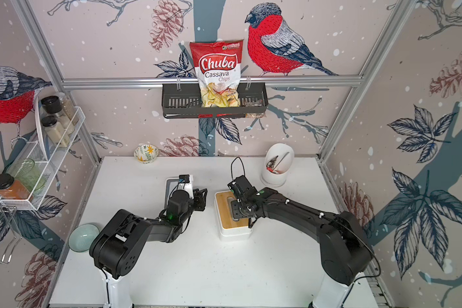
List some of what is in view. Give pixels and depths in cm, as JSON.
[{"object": "green glass cup", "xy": [24, 171], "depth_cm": 71.3}, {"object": "red Chuba chips bag", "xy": [218, 64], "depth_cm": 81.1}, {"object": "orange jar black lid", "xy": [7, 187], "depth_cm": 60.0}, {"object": "aluminium horizontal frame bar", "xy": [302, 81], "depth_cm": 96.1}, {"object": "floral ceramic bowl", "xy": [145, 153], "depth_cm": 122.3}, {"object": "white utensil holder cup", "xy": [279, 159], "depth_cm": 105.7}]
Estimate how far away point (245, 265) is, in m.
0.88
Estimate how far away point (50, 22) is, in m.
0.79
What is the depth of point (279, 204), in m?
0.61
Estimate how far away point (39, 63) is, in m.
0.85
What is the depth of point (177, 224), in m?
0.77
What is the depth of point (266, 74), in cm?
96.7
